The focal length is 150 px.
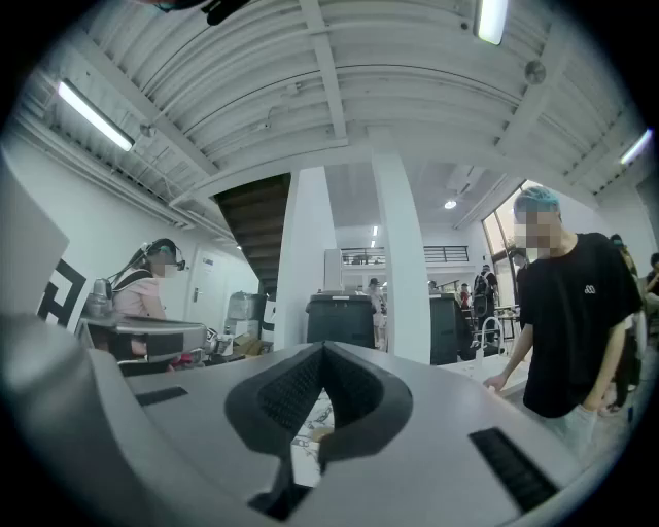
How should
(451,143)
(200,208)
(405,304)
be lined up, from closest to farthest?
(405,304), (451,143), (200,208)

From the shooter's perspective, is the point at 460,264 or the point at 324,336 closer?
the point at 324,336

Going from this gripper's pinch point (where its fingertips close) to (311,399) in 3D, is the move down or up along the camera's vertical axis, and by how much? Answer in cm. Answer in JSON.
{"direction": "down", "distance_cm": 3.9}

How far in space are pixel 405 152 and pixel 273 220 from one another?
191.7 centimetres

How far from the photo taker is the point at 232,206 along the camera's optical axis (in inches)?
83.71

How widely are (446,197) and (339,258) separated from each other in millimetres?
3760

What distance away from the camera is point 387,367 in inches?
2.69

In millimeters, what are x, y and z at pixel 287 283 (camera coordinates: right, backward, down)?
(-300, -1210, 134)

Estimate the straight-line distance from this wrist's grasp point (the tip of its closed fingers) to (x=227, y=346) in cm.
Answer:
103.1

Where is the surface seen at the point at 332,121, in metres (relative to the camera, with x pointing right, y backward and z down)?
(0.055, -1.061, -1.253)

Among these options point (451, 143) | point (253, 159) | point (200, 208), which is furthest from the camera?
point (200, 208)

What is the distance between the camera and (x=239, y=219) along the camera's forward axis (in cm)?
228.1

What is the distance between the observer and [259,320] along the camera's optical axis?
2.155 metres

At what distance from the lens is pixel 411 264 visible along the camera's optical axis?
32.39 inches

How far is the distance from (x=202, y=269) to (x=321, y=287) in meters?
2.812

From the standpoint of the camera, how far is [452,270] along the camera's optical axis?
14.917 feet

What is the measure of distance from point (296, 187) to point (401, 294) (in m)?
1.350

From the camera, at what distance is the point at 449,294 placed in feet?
3.351

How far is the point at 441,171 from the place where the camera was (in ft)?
9.092

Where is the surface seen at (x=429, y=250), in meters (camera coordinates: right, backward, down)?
(3.686, -4.908, -0.570)

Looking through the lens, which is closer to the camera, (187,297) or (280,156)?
(280,156)

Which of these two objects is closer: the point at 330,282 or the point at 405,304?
the point at 405,304

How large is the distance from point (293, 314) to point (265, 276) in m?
1.991

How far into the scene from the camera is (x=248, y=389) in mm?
50

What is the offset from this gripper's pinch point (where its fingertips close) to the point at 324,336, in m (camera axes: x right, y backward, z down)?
(0.000, -1.021, 0.475)

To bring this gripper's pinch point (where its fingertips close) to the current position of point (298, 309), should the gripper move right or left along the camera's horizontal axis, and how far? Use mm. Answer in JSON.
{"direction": "left", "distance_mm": 243}

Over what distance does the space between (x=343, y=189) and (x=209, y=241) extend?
3.361m
